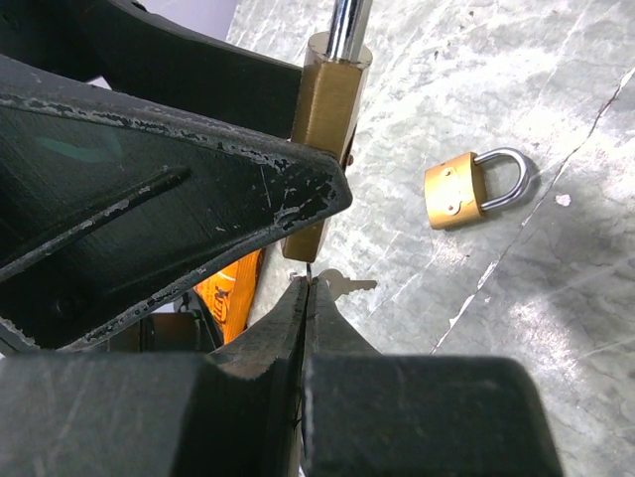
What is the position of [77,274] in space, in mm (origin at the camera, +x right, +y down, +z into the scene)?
(-60, 9, 93)

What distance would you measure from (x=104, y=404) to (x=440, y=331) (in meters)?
0.215

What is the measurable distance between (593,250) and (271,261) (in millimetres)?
273

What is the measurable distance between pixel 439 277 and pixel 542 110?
0.337 feet

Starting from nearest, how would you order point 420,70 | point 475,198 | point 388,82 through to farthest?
point 475,198 → point 420,70 → point 388,82

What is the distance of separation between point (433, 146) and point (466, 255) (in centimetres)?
7.3

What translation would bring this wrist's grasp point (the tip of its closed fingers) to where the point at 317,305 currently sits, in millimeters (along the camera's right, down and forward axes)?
(3, 1, -39)

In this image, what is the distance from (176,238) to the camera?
0.091 meters

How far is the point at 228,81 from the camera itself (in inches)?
5.55

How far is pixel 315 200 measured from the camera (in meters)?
0.087

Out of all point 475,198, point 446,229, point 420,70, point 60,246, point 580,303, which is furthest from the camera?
point 420,70

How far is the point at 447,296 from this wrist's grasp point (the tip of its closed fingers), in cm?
10.7

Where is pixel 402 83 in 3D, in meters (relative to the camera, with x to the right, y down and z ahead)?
(0.054, -0.106, 0.269)

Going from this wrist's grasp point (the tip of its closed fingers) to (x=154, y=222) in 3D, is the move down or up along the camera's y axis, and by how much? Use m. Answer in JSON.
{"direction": "up", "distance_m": 0.022}

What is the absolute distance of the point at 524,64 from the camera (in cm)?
20.2

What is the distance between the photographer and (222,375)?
4.0 cm

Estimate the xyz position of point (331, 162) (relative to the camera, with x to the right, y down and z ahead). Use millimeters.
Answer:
(1, -16, 84)

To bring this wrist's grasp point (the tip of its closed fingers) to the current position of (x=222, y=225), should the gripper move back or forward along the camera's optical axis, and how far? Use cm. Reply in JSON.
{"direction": "back", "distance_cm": 5.9}

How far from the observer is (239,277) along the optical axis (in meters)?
0.382

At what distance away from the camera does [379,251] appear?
26.9cm

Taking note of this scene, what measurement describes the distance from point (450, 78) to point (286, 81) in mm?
140

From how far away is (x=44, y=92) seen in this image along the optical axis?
2.72 inches

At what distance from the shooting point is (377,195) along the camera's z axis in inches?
10.90

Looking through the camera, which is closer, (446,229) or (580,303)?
(580,303)

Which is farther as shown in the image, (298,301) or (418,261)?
(418,261)

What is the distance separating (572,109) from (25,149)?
0.209m

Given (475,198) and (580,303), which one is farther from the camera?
(475,198)
